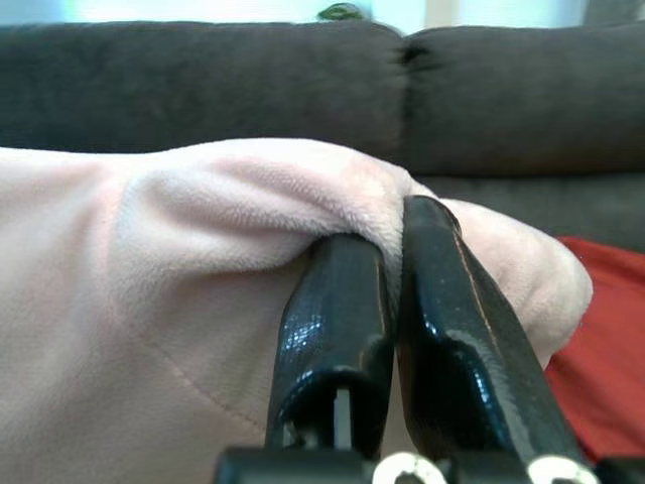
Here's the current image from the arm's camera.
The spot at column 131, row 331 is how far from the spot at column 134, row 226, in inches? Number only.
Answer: 0.8
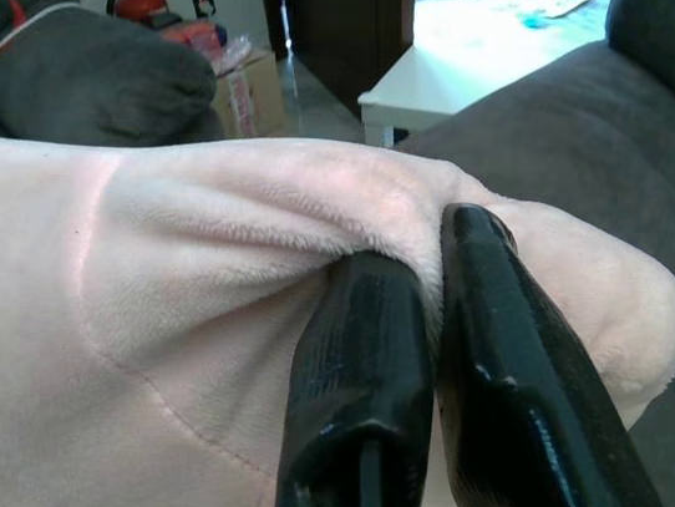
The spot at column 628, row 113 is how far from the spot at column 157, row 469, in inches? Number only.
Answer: 22.8
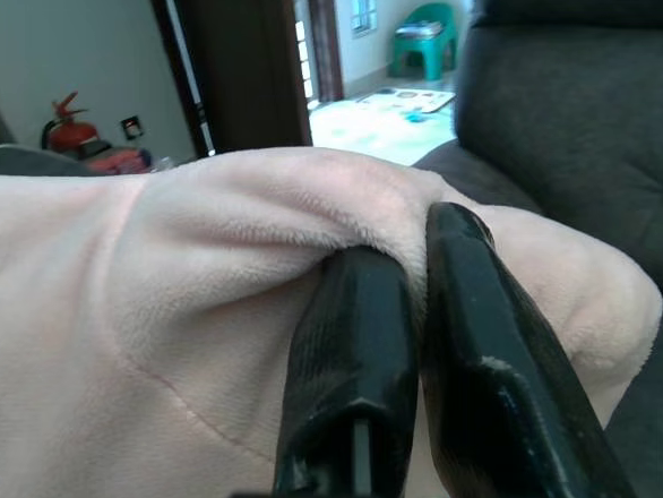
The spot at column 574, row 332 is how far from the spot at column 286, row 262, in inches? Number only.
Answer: 2.3
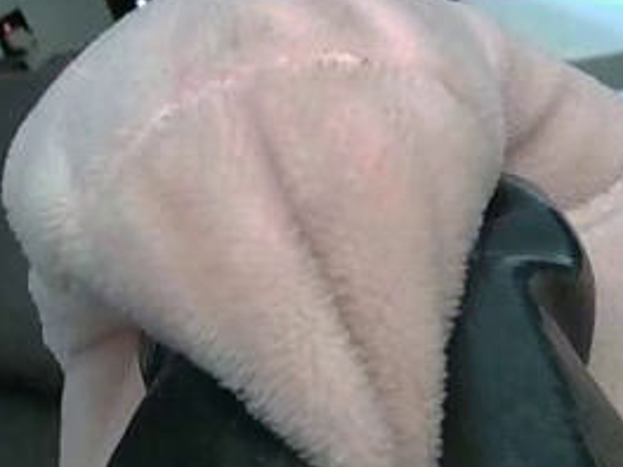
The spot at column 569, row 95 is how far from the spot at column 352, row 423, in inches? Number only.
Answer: 2.7
